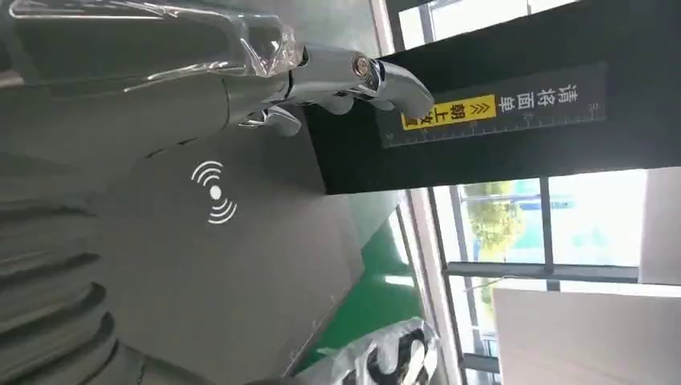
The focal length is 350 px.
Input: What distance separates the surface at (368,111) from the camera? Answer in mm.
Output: The picture puts the surface at (368,111) at a depth of 355 mm.
